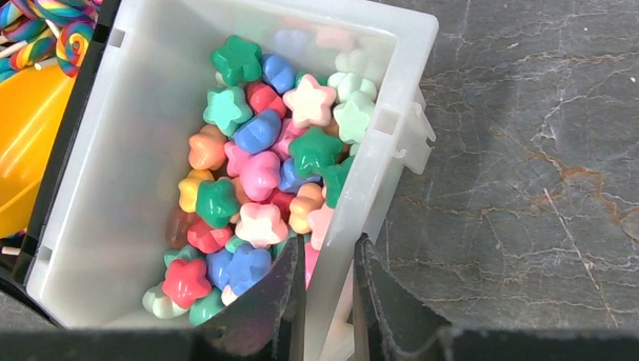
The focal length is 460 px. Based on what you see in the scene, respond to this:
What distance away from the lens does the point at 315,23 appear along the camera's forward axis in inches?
6.38

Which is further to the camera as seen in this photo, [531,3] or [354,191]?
[531,3]

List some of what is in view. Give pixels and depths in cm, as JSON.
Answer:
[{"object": "white plastic bin", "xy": [139, 154], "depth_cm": 19.9}]

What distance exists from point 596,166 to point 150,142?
0.627 feet

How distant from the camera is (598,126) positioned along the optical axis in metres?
0.188

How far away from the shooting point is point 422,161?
0.202 metres

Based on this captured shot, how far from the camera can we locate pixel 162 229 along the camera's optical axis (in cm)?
22.7

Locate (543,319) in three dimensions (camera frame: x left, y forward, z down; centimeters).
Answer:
(-9.5, 18.7, 5.9)

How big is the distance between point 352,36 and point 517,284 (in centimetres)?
12.5

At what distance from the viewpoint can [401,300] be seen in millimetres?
91

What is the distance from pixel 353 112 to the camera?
0.634 ft

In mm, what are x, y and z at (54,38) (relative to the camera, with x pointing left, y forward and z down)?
(131, 231, -70)

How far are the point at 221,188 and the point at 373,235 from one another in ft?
0.245

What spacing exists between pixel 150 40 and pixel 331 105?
78 mm

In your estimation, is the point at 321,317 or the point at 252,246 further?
the point at 252,246

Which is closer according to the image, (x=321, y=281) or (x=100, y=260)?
(x=321, y=281)

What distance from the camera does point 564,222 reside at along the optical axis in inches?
7.40

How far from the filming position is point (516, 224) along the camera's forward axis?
19.5cm
